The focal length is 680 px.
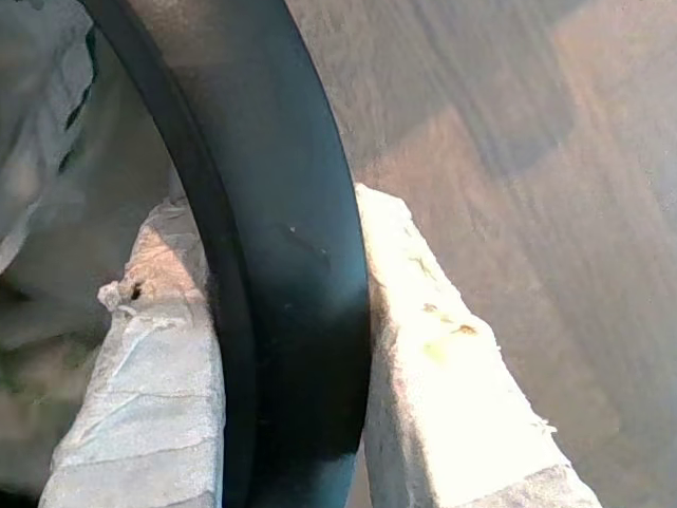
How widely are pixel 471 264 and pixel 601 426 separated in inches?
8.95

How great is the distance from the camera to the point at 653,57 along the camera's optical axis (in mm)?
627

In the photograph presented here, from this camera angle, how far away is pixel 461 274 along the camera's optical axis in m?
0.619

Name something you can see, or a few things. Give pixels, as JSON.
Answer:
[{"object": "bin", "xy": [273, 212]}]

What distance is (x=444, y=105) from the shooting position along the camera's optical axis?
1.892 ft

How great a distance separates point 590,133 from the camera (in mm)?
626

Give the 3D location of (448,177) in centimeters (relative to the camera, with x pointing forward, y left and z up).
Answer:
(59.3, -8.9, 6.4)

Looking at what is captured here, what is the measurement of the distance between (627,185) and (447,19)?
8.97 inches

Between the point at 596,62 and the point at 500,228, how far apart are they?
0.159 metres

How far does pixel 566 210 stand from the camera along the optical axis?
63.7 cm

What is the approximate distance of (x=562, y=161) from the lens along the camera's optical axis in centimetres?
62.3

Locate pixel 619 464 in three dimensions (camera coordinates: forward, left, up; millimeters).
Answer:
(728, -273, -209)

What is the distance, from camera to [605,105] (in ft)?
2.047

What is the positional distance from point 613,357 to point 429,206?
9.77 inches

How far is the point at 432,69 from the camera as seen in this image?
1.859 ft
